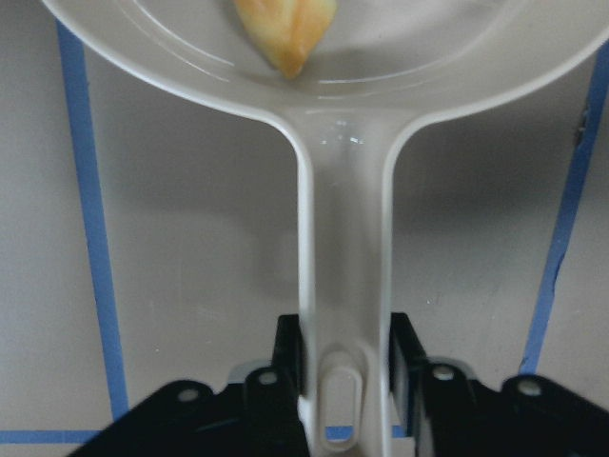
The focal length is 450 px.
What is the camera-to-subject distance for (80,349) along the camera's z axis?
23.9cm

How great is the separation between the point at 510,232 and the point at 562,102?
0.067 m

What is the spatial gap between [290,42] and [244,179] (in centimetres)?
6.6

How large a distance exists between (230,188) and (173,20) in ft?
0.247

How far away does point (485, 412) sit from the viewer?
96 mm

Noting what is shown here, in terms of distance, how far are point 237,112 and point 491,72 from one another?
4.01 inches

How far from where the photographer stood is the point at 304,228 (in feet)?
0.479

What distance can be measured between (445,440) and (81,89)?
0.647 feet

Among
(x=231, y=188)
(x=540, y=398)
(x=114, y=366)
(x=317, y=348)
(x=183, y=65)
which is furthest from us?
(x=114, y=366)

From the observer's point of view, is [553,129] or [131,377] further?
[131,377]

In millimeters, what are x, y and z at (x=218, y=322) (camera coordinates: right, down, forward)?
(-50, 51, 239)

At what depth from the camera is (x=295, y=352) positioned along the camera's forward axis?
12.7 centimetres

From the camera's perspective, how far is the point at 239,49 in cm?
18.7

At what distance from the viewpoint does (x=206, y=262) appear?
22.6cm

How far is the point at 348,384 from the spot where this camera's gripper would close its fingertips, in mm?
22

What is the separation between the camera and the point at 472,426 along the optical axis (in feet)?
0.270

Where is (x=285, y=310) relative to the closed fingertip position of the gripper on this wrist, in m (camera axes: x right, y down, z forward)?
(-0.026, 0.006, 0.079)

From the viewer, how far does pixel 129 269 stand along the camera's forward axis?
0.225 m

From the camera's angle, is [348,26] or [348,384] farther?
[348,26]

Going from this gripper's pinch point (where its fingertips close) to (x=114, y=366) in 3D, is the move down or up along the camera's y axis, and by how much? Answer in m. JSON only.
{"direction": "down", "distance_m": 0.038}

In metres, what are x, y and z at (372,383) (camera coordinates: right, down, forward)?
(0.020, 0.052, 0.148)

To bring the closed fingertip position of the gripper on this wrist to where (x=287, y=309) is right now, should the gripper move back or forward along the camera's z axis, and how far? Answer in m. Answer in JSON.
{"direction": "forward", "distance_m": 0.079}

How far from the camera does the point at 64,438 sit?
258mm

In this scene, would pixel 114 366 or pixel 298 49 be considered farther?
pixel 114 366

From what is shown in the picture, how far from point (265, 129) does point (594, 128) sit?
159 mm

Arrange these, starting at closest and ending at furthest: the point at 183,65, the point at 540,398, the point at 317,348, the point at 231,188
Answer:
the point at 540,398 < the point at 317,348 < the point at 183,65 < the point at 231,188

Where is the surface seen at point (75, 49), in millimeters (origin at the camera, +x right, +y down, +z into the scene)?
(-101, -76, 189)
